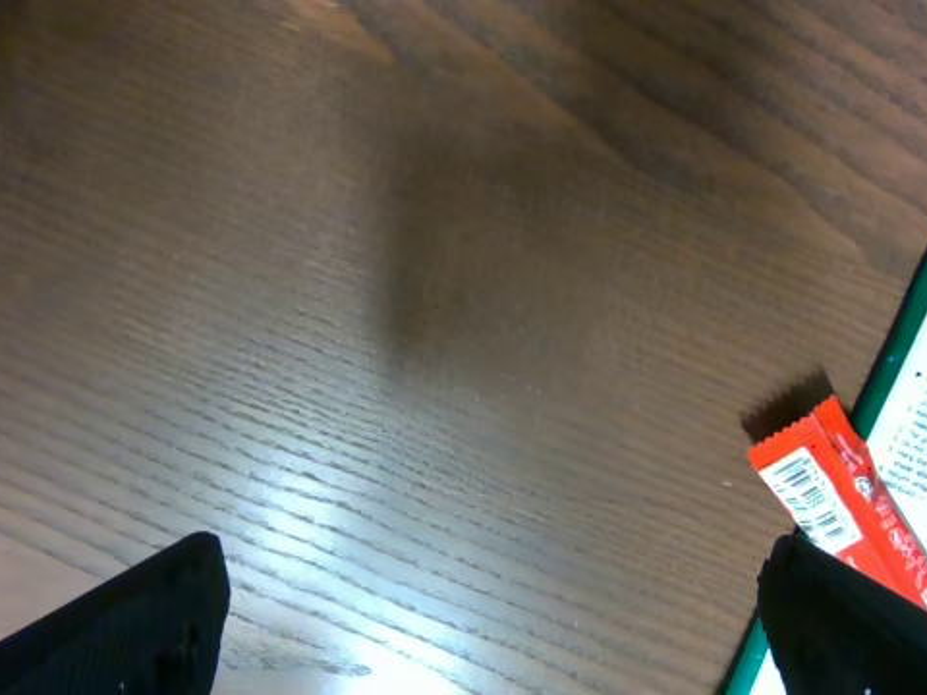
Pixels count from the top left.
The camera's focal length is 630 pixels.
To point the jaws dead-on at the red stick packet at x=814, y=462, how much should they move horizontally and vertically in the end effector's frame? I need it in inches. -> It's 3.9 in right and 1.7 in down in the gripper's frame.
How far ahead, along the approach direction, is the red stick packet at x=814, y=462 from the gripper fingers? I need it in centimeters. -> Around 8.5 cm to go.
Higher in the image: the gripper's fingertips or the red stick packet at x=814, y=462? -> The red stick packet at x=814, y=462 is higher in the image.
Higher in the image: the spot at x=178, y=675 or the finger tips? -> In the image, the finger tips appear higher than the spot at x=178, y=675.
